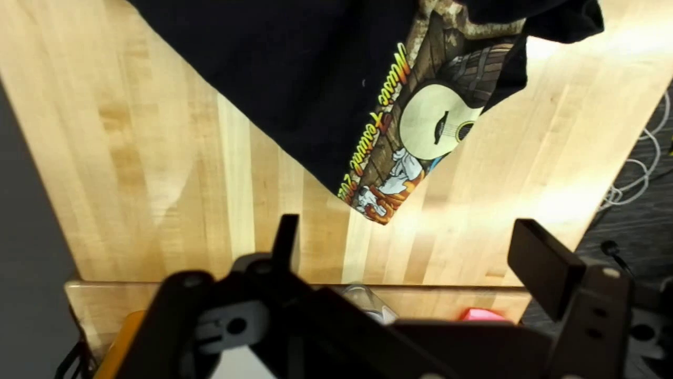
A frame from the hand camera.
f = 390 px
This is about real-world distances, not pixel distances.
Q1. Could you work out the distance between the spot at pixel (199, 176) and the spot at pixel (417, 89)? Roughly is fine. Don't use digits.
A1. twenty-three centimetres

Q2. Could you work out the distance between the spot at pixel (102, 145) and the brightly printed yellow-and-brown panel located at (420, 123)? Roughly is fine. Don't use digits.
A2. twenty-eight centimetres

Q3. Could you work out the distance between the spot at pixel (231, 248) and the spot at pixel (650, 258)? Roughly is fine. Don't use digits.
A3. two hundred thirty-nine centimetres

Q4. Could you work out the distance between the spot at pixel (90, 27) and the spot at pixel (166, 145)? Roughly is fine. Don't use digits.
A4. eleven centimetres

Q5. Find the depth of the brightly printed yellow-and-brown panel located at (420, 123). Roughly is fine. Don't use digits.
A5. twenty-eight centimetres

